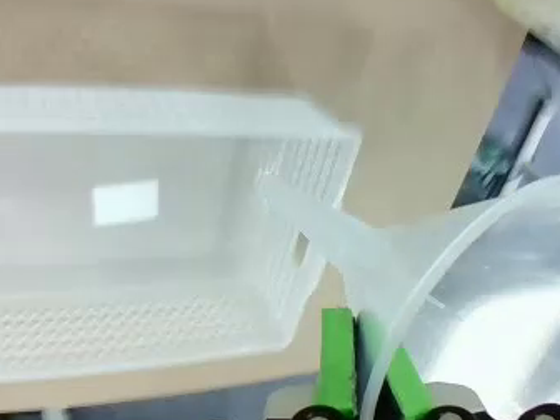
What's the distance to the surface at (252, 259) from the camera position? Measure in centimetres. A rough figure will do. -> ~55 centimetres
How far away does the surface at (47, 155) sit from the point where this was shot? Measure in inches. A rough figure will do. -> ~16 inches
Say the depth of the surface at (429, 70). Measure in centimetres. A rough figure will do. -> ~49 centimetres
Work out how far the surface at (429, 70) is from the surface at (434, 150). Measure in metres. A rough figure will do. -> ~0.09 metres
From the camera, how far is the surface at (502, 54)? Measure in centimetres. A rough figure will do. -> ~51 centimetres
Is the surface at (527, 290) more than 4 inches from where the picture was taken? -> Yes
